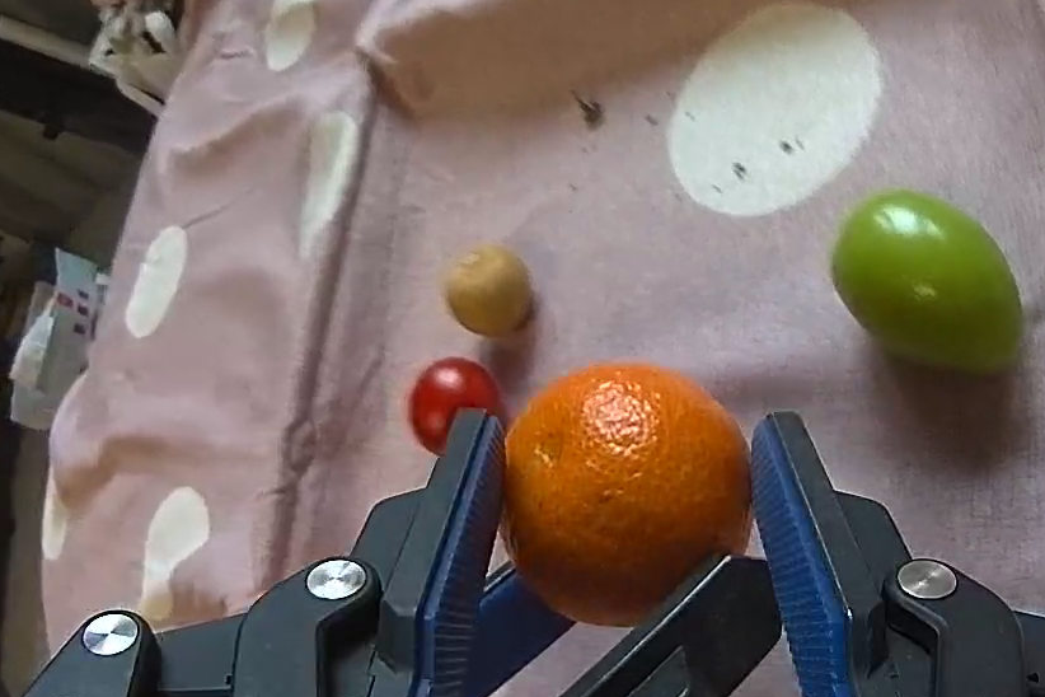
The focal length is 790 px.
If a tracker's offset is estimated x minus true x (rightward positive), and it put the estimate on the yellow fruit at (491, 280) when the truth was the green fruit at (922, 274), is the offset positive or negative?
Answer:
Negative
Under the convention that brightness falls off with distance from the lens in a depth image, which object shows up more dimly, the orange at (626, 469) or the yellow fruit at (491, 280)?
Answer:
The yellow fruit
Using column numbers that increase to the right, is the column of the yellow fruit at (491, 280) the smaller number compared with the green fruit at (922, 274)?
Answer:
Yes
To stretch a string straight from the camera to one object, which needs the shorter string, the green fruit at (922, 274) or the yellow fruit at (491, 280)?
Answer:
The green fruit
